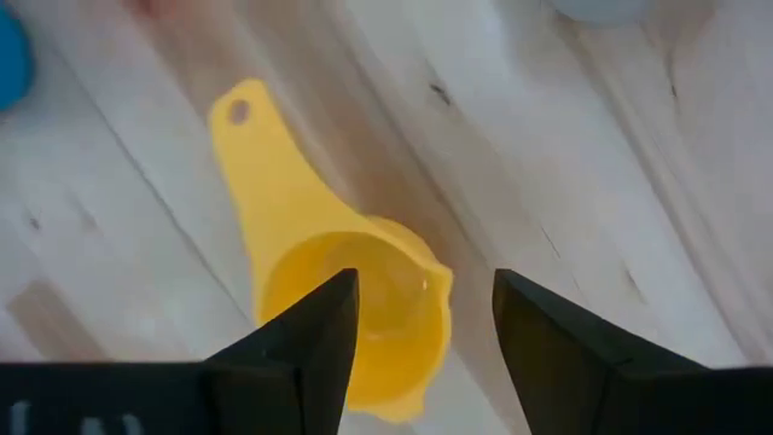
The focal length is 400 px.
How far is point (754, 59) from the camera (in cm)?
15.0
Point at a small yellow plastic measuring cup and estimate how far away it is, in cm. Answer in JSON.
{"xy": [309, 237], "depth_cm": 14.8}
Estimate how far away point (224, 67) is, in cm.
18.5
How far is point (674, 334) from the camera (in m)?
0.17
